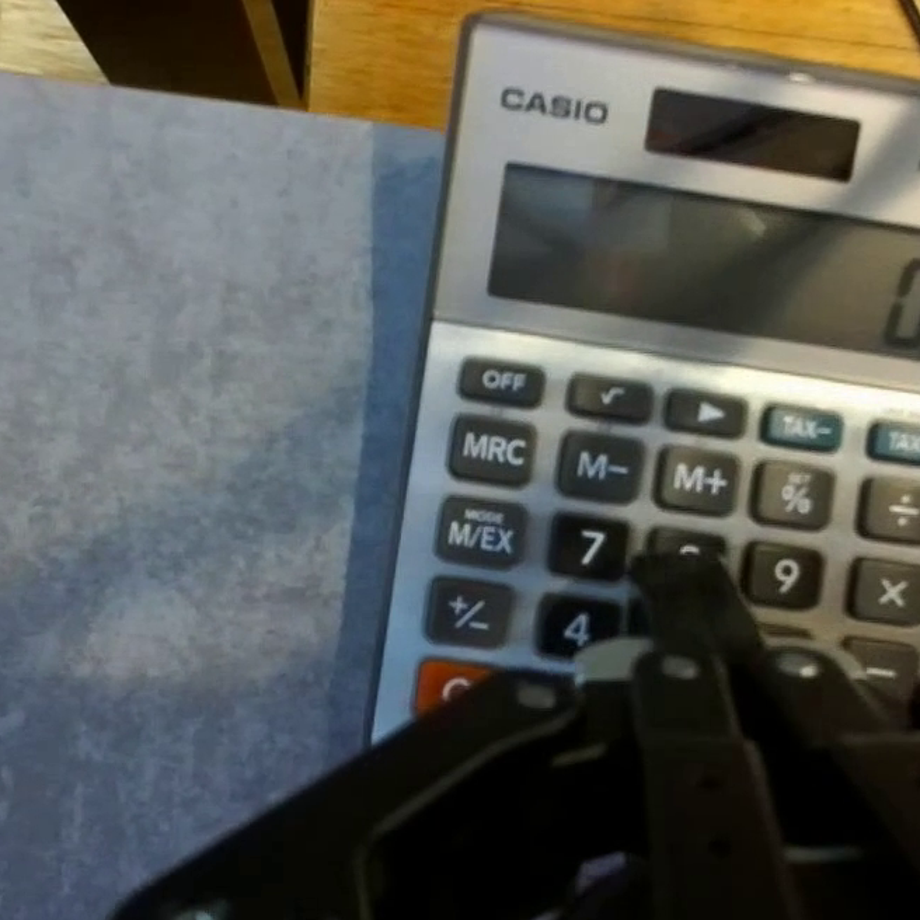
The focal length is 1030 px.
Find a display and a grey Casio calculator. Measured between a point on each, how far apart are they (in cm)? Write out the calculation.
Display: at (613, 247), depth ≈ 17.8 cm
Grey Casio calculator: at (738, 240), depth ≈ 17.8 cm
Difference across the image ≈ 2.2 cm
Depth difference = 17.8 - 17.8 = 0.0 cm
Straight-line distance = sqrt(difference across the image^2 + depth difference^2) = sqrt(2.2^2 + 0.0^2) = 2.2 cm
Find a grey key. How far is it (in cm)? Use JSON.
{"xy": [887, 598], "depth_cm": 18.0}
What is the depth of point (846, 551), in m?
0.181
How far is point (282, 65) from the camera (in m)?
0.679
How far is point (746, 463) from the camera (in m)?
0.181
